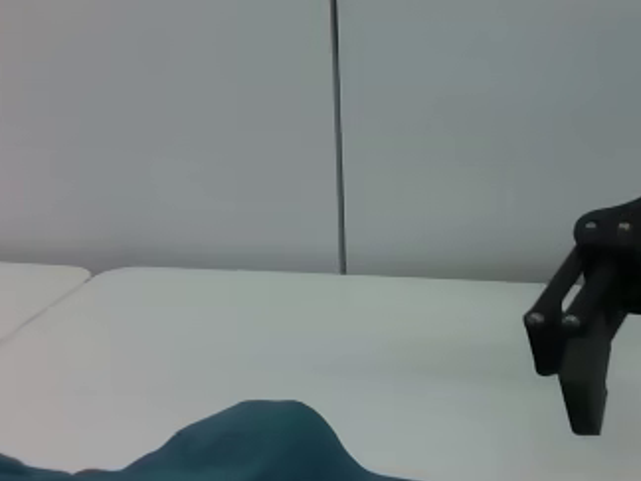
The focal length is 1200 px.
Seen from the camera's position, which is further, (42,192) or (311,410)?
(42,192)

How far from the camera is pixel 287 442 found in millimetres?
536

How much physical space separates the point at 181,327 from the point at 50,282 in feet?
0.492

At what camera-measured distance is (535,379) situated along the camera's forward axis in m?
0.665

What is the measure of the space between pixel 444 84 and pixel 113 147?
25.3 centimetres

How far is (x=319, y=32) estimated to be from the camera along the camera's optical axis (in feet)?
2.753

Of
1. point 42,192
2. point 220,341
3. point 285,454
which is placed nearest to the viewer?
point 285,454

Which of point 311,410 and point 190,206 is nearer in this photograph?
point 311,410

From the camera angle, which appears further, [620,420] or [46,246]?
[46,246]

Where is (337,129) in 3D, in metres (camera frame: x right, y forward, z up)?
(0.012, 0.854, 0.079)

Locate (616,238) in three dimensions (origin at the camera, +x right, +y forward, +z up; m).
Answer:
(0.100, 0.406, 0.001)

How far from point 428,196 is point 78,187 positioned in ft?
0.877

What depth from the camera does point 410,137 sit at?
0.842 metres

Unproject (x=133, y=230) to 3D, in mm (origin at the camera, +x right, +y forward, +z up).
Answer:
(-141, 913, 8)

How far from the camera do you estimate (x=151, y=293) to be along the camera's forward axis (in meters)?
0.837

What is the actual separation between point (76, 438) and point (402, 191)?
1.069 feet

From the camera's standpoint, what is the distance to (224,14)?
853 millimetres

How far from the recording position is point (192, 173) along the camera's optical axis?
2.920ft

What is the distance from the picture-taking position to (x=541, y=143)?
32.30 inches

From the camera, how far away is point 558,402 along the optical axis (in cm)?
63.6

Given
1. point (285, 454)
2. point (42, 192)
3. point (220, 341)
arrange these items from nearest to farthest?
point (285, 454)
point (220, 341)
point (42, 192)

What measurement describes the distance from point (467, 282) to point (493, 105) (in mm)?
123

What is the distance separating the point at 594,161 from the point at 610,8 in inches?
4.04
